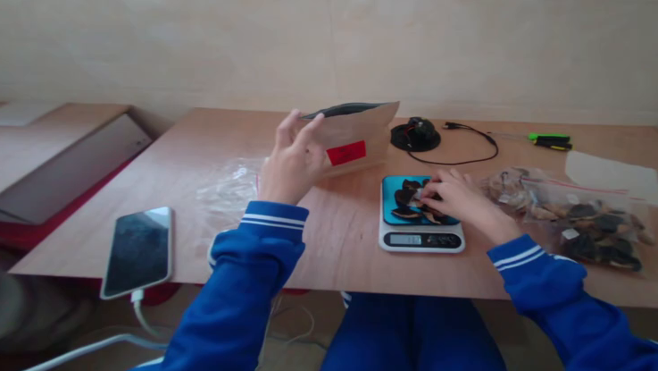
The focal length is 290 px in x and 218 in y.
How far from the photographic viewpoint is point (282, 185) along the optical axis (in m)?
0.35

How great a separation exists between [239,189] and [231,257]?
0.28m

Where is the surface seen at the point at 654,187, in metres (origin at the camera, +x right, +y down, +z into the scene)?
(0.635, 0.013, 0.464)

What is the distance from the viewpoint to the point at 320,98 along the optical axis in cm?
69.4

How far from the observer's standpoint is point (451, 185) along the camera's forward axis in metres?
0.39

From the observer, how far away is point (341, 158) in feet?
1.65

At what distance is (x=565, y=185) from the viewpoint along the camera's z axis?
17.52 inches

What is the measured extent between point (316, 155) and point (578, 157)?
0.58 metres

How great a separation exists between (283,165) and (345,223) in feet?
0.71

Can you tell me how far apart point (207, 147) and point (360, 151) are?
0.37 m

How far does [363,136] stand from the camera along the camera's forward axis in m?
0.45

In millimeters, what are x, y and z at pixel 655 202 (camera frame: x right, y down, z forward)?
(598, 49, 443)

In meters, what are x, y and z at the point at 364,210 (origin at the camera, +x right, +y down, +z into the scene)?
(0.065, 0.058, 0.526)

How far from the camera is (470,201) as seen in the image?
0.36 meters

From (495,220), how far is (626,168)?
46.4 centimetres

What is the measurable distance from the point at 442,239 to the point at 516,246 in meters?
0.14

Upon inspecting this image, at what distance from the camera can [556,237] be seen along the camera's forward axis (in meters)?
0.42

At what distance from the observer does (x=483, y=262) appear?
1.412ft
